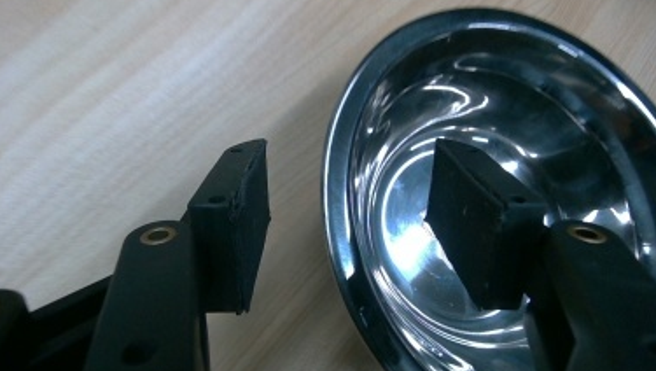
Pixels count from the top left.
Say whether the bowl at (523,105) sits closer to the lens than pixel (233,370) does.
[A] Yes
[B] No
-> [B]
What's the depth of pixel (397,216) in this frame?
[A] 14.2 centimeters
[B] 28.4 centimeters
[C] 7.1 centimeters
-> [A]
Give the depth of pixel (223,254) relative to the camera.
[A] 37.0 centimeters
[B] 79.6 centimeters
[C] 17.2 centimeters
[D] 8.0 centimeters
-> [D]
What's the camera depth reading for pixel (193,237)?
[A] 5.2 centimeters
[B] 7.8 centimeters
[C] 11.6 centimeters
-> [B]
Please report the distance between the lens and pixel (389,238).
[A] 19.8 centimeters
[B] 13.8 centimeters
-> [B]
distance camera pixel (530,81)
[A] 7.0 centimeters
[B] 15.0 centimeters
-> [B]
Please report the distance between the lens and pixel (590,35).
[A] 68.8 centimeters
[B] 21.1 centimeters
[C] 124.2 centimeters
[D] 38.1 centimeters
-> [B]
